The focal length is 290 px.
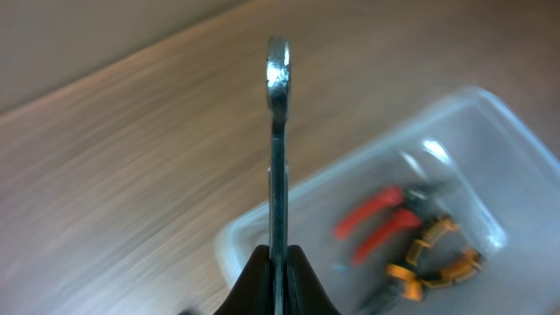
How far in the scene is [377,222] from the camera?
1.124 feet

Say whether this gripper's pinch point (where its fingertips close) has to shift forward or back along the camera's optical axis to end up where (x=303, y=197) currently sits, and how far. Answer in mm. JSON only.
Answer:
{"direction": "forward", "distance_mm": 252}

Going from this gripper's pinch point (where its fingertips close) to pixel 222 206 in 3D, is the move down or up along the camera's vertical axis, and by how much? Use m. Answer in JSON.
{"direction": "down", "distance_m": 0.023}

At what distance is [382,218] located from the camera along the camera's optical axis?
13.56 inches

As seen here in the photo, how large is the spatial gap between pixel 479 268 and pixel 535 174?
0.16 m

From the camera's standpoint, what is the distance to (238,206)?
1.114 ft

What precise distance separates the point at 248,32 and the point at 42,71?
267 millimetres

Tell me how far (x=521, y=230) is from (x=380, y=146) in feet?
0.66

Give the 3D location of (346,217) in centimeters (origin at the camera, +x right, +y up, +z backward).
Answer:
(7.9, -7.1, -34.2)

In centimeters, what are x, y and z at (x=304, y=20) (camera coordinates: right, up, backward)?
(3.7, 21.2, -43.6)

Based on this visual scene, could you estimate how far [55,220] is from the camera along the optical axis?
322 mm

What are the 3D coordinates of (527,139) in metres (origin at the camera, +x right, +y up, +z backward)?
(0.345, 0.026, -0.393)

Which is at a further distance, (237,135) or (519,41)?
(519,41)

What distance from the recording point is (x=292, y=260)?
0.08 m

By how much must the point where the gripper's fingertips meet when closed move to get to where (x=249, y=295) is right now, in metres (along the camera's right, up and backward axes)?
(-0.006, 0.004, 0.034)

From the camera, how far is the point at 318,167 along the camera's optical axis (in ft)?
1.18

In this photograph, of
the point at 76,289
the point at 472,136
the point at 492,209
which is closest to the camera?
the point at 76,289

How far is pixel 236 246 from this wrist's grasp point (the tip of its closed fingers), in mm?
244

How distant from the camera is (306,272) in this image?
0.235 feet

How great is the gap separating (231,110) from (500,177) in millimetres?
367

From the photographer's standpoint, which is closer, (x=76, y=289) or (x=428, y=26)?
(x=76, y=289)

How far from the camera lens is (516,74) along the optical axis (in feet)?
1.41

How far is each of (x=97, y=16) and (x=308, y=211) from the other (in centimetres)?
33.7

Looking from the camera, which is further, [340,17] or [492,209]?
[340,17]

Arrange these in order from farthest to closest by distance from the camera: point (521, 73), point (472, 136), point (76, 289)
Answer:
point (521, 73) > point (472, 136) > point (76, 289)

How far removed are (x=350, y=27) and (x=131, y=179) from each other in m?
0.38

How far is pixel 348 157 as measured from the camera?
0.37 meters
